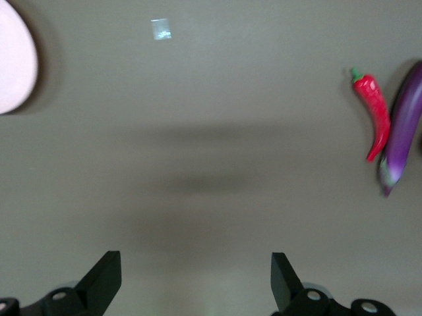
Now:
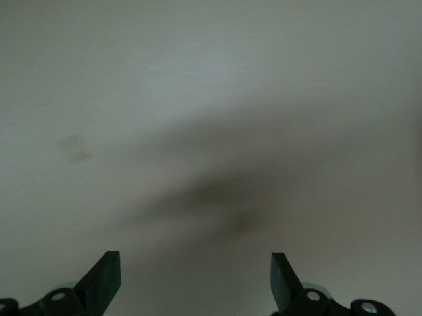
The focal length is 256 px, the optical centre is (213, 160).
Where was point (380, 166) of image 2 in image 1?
[343, 105]
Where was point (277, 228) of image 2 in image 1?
[266, 126]
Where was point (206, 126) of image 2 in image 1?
[244, 37]
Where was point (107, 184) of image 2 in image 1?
[166, 55]
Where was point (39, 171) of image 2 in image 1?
[123, 30]
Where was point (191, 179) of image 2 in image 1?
[222, 71]
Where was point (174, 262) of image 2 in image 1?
[190, 128]
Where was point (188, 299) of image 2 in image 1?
[190, 159]
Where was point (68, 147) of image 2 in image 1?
[149, 20]
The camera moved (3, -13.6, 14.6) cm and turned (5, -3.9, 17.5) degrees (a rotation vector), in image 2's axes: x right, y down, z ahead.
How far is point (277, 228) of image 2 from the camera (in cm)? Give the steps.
Same point in image 1: (266, 126)
Lens distortion: small
With the camera's turn undone = (266, 126) rotated by (-5, 3.9, -17.5) degrees = (274, 131)
Shift in y = 131 − 228 = -97 px
Pixels from centre = 131 − 160 = -29 px
Depth = (focal length × move down − pixels from centre × move ahead) / shift = (256 × (-13.6) − (-29) × 14.6) / (-97) = (-3481.6 − (-423.4)) / (-97) = -3058.2 / (-97) = 31.5 cm
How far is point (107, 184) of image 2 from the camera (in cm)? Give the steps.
Same point in image 1: (166, 55)
Lens distortion: small
With the camera's turn undone = (166, 55) rotated by (-5, 3.9, -17.5) degrees = (160, 97)
Shift in y = 97 − 184 = -87 px
Pixels from centre = 97 − 160 = -63 px
Depth = (focal length × move down − pixels from centre × move ahead) / shift = (256 × (-13.6) − (-63) × 14.6) / (-87) = (-3481.6 − (-919.8)) / (-87) = -2561.8 / (-87) = 29.4 cm
